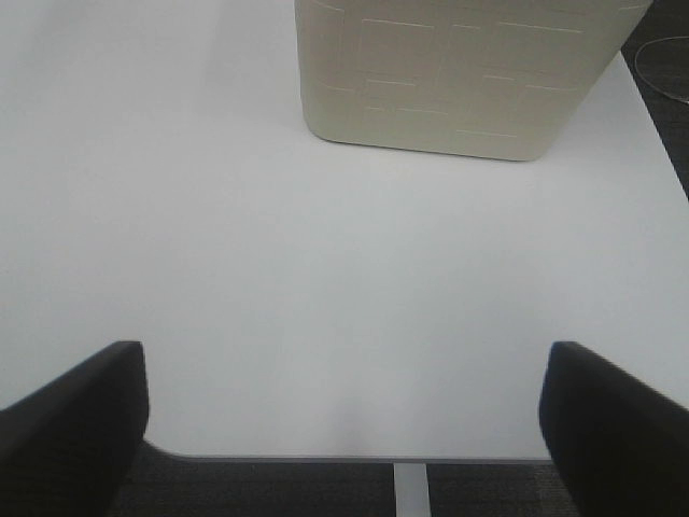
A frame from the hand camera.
Checking: how far is the white table at (216, 217) from the spot at (676, 395)? (Unit: centimeters) No need to be exact. 31 centimeters
From this vantage point, how far off is the white table at (216, 217)? (Unit: centimeters) No need to be exact. 38 centimeters
Depth to the spot at (205, 380), please. (Unit: centimeters) No need to be exact. 30 centimeters
